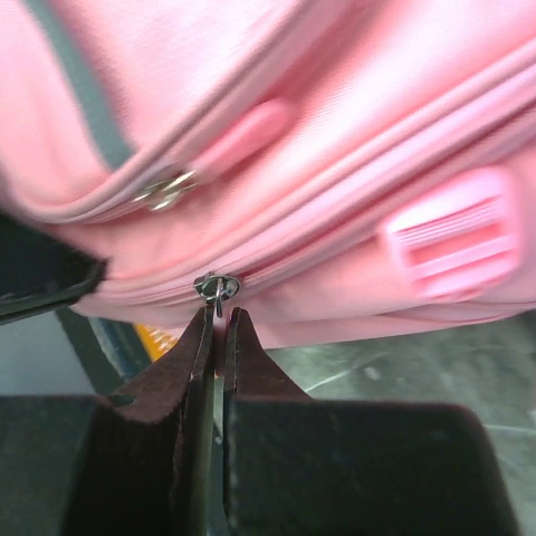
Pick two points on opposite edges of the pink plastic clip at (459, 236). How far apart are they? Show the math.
Physical span: about 2.6 cm
Opposite edges: (432, 192), (489, 285)
Span in pixels = sqrt((489 - 432)^2 + (285 - 192)^2) = 109 px
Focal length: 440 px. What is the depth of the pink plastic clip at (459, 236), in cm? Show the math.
Distance = focal length * physical span / span in pixels = 440 * 2.6 / 109 = 10.5 cm
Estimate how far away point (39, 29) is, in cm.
12.4
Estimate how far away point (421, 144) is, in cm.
9.6
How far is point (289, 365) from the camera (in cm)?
27.2
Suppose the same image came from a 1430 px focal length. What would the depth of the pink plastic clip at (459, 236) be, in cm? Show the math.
Distance = focal length * physical span / span in pixels = 1430 * 2.6 / 109 = 34.1 cm
